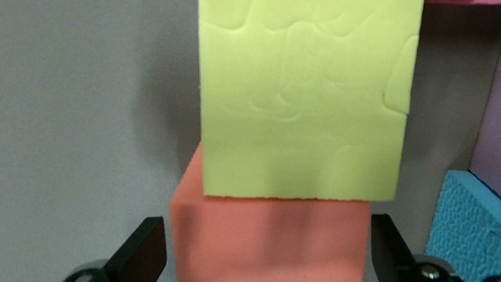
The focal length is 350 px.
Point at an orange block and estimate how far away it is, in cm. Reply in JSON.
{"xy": [248, 252], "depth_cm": 10.9}
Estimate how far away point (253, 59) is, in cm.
9.3
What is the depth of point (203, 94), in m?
0.095
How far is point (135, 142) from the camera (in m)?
0.164
